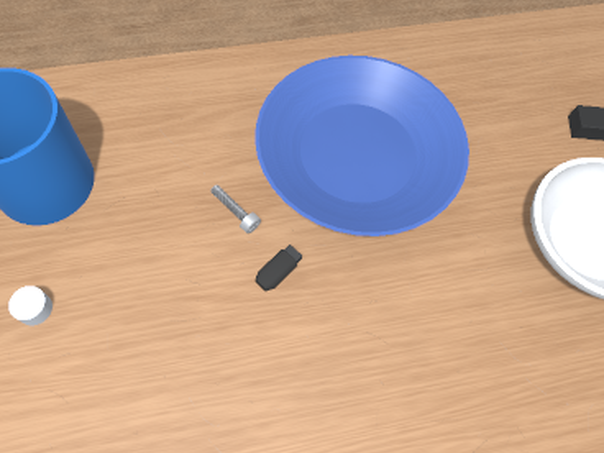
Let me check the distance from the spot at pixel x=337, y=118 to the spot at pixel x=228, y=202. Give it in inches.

5 inches

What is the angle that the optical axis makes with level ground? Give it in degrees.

65°

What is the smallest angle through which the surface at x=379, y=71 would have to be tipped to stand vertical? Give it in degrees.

58°

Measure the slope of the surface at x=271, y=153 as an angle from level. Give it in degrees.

32°

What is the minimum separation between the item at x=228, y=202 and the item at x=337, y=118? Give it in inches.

1 inch

